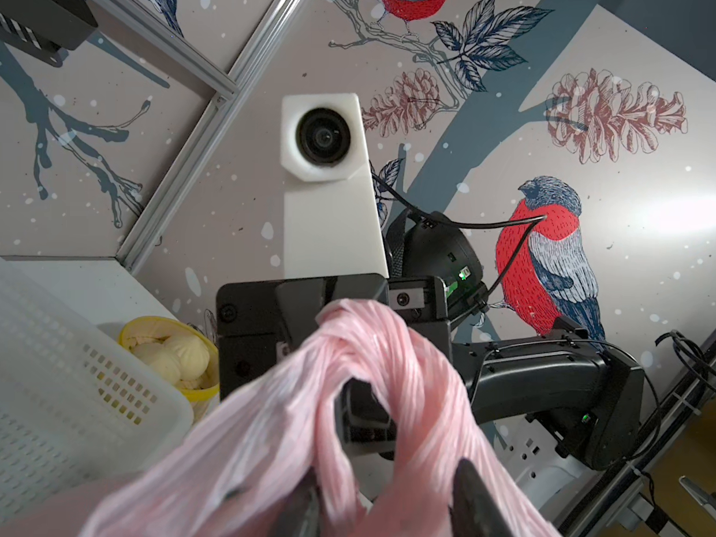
the spot at pixel <148, 155> depth from viewpoint (mm)	827
the spot at pixel <469, 141> ↔ the spot at pixel <597, 31> distance (mm)	290
the spot at pixel <148, 155> to the spot at pixel <338, 64> straight line (mm)	429
the spot at pixel <338, 64> or the spot at pixel <198, 488> farther away	spot at pixel <338, 64>
depth of the spot at pixel <578, 340> (mm)	362
estimated depth of the spot at pixel <469, 141> (mm)	738
the spot at pixel <597, 31> distance to camera (mm)	677
the spot at pixel <235, 38> depth (mm)	792
